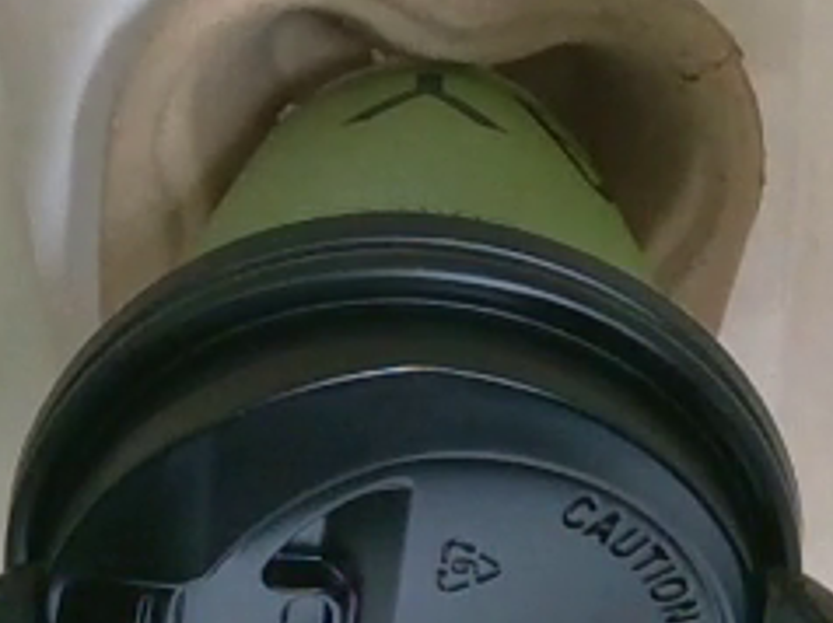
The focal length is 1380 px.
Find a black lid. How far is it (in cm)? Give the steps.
Pixel: (407, 519)
Edges: (47, 565), (792, 565)
Apparent span = 792 − 47 = 745 px
Real span ≈ 7.4 cm
Depth = focal length × real span ÷ apparent span = 1380 × 7.4 ÷ 745 = 13.7 cm
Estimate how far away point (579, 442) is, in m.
0.126
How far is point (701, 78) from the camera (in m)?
0.225
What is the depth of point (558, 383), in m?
0.127
